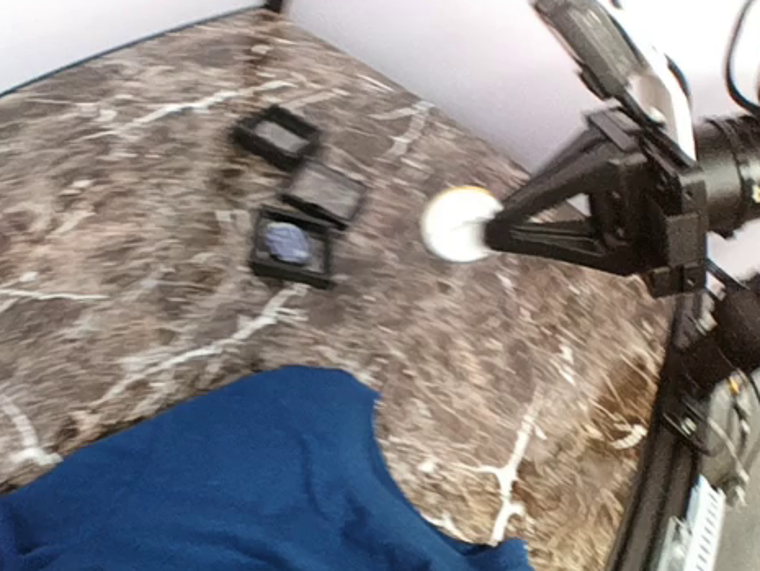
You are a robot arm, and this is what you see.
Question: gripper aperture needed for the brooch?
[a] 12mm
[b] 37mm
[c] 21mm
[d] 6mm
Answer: b

